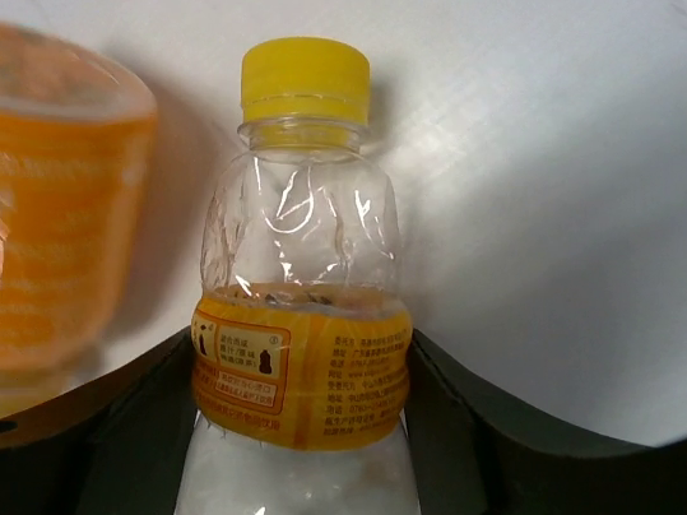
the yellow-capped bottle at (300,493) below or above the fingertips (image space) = below
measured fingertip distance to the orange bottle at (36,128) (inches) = 3.4
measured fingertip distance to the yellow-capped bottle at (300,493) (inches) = 1.9
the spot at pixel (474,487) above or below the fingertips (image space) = below
